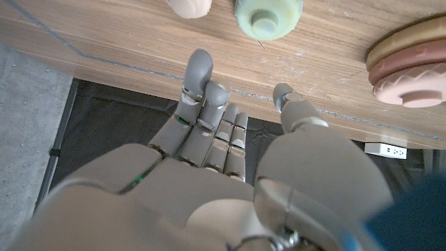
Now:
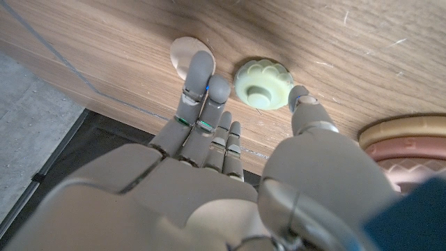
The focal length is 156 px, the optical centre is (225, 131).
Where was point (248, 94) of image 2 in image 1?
[252, 22]
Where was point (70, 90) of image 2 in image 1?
[51, 58]
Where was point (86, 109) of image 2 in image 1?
[74, 79]
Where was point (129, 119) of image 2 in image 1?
[124, 82]
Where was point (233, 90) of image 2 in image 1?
[233, 23]
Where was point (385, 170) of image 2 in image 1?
[391, 84]
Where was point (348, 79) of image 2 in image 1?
out of view
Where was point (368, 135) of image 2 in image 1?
[378, 51]
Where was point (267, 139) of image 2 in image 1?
[270, 77]
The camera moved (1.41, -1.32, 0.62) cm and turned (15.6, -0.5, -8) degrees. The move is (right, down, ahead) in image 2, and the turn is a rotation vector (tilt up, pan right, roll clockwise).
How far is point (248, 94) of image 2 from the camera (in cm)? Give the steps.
In image 1: (252, 22)
Lens distortion: small, but non-square pixels can throw off triangulation
Depth by eye ≈ 16.6 cm
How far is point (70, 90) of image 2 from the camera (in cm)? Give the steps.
In image 1: (51, 58)
Lens distortion: small, but non-square pixels can throw off triangulation
Depth by eye ≈ 46.5 cm
